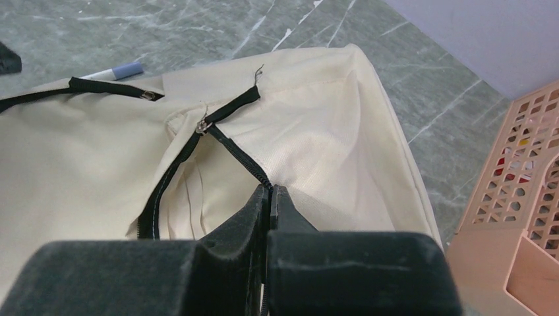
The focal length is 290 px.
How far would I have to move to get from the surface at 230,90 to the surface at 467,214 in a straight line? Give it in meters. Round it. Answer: They're about 0.34 m apart.
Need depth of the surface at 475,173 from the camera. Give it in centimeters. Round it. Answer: 40 cm.
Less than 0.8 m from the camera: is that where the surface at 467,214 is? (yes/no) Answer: yes
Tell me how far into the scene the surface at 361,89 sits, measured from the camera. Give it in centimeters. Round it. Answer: Close to 23 cm.
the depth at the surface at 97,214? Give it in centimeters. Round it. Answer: The camera is 22 cm from the surface at 97,214.
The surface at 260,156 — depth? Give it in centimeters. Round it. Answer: I'd estimate 18 cm.
